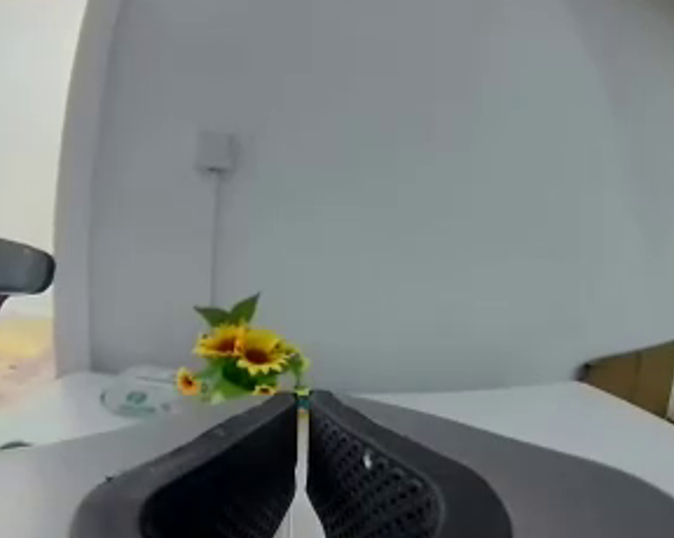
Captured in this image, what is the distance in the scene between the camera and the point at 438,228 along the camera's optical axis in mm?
855

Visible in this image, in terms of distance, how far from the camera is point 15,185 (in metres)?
0.90

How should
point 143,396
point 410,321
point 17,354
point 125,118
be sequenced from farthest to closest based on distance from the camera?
point 17,354 > point 410,321 > point 125,118 > point 143,396

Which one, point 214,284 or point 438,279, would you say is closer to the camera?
point 214,284

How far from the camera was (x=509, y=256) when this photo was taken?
90.7 centimetres

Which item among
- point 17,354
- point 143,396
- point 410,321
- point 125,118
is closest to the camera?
point 143,396

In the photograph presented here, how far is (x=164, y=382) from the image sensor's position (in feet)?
1.86

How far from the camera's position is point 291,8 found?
2.341 ft

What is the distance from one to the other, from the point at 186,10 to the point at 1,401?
3.214ft

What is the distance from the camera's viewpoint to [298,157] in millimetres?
766

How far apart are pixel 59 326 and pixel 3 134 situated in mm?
814

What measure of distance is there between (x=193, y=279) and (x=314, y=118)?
0.46 m

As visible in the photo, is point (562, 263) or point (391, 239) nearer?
point (391, 239)

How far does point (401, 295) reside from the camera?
0.85 m

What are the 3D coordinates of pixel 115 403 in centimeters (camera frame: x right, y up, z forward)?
(-36.9, -24.0, 52.5)

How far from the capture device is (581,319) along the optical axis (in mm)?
992

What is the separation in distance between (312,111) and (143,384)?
0.67m

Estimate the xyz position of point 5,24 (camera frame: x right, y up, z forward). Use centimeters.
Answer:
(-124.5, 89.9, 79.9)

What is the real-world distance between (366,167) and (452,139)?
0.799 feet

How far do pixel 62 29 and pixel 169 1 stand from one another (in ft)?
2.08

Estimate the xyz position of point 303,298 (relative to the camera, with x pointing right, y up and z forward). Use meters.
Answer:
(-0.077, -0.068, 0.807)

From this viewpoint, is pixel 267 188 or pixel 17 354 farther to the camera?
pixel 17 354

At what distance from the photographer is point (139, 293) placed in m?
0.73
